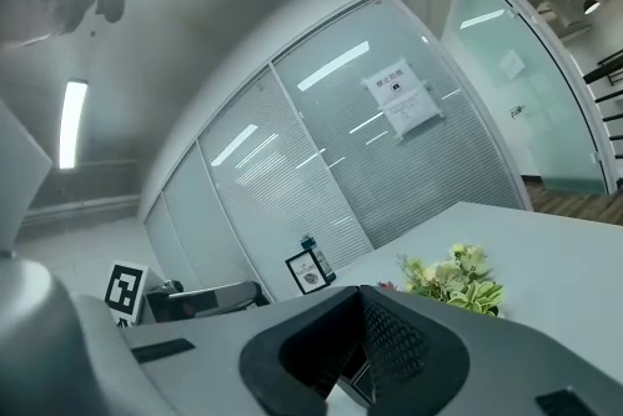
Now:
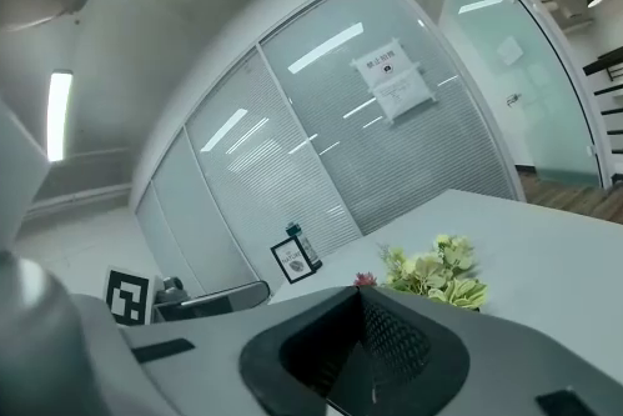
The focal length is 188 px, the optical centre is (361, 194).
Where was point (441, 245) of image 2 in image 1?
[457, 254]
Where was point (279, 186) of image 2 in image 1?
[291, 201]
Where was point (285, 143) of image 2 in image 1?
[295, 156]
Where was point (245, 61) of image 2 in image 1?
[258, 79]
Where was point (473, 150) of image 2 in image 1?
[480, 163]
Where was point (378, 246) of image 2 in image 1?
[397, 257]
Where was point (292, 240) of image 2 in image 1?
[307, 253]
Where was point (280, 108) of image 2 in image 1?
[290, 122]
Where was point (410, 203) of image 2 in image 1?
[420, 216]
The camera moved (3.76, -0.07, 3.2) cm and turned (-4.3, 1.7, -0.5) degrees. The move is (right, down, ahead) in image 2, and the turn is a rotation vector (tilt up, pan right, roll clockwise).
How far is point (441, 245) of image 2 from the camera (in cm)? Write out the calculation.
In image 1: (457, 254)
Lens distortion: too large to triangulate
Depth ≈ 40.2 cm
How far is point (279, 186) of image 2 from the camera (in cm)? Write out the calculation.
In image 1: (291, 201)
Lens distortion: small
Without the rotation = (291, 201) rotated by (4.3, -1.7, 0.5) degrees = (285, 186)
Parallax in x = 285 − 279 = 6 px, too small to triangulate
Depth ≈ 134.3 cm
